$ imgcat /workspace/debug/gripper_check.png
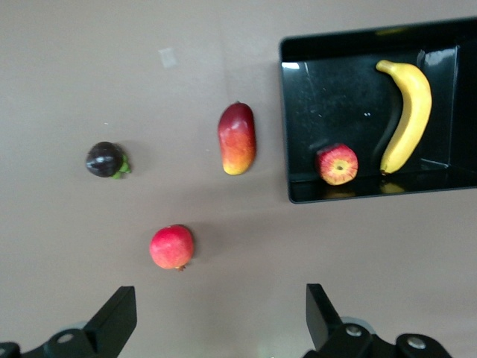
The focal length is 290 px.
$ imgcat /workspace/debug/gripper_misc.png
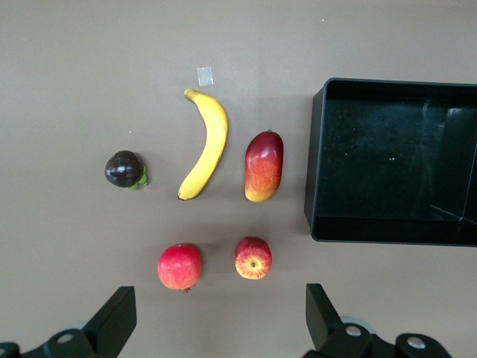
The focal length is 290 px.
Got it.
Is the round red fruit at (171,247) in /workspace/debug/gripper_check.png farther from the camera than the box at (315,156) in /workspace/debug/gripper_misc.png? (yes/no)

yes

